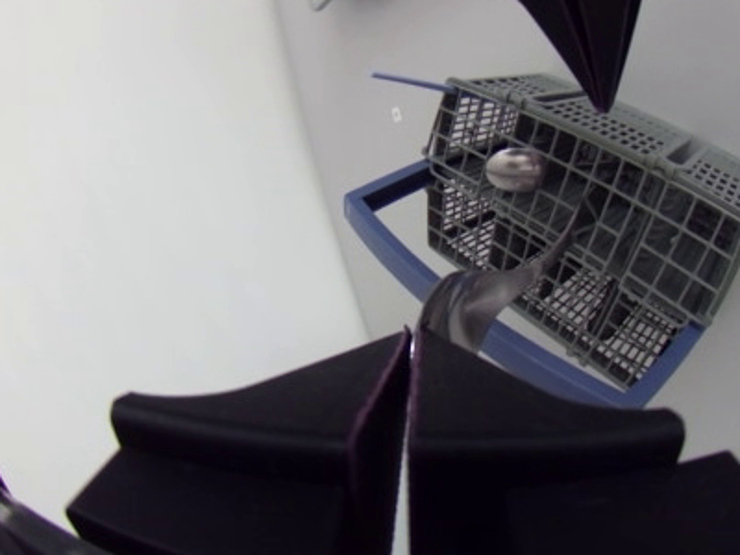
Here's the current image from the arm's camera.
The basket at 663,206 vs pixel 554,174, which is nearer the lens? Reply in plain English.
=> Of the basket at 663,206 and pixel 554,174, the shallower in depth is the basket at 663,206.
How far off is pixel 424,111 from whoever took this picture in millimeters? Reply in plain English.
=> The z-distance from the camera to pixel 424,111 is 462 mm.
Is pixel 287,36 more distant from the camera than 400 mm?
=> Yes
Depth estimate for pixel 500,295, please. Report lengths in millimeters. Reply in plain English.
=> From the viewpoint of this photo, pixel 500,295 is 143 mm away.
